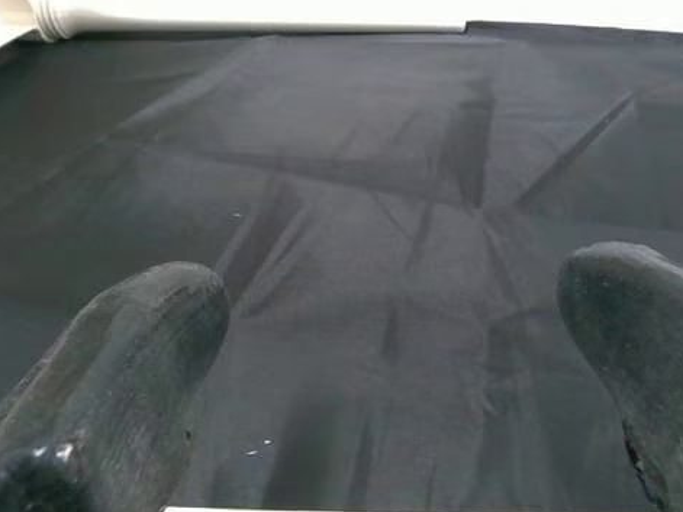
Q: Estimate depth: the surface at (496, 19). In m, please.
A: 0.517 metres
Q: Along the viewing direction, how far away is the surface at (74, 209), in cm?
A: 25.5 centimetres
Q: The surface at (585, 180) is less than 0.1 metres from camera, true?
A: no
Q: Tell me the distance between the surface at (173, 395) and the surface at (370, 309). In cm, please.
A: 12.6 centimetres
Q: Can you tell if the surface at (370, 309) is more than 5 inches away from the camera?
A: yes
